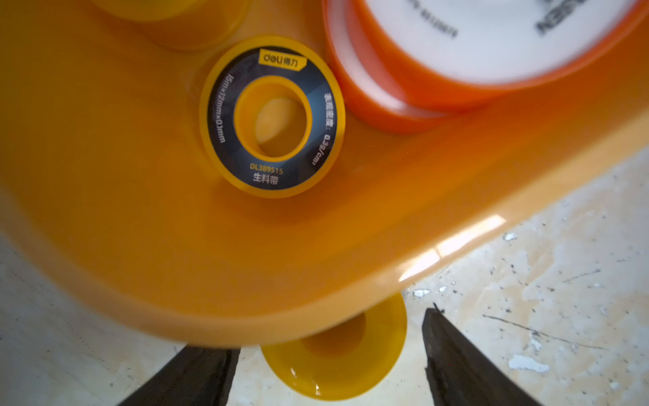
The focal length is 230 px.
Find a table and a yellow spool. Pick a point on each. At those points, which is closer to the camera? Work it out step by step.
Table: pixel (527, 281), depth ≈ 10.9 cm
Yellow spool: pixel (336, 369), depth ≈ 8.8 cm
Compare the depths: 8.8 < 10.9
Answer: yellow spool
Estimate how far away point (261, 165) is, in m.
0.083
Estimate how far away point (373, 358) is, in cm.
8.9
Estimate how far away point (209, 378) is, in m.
0.077
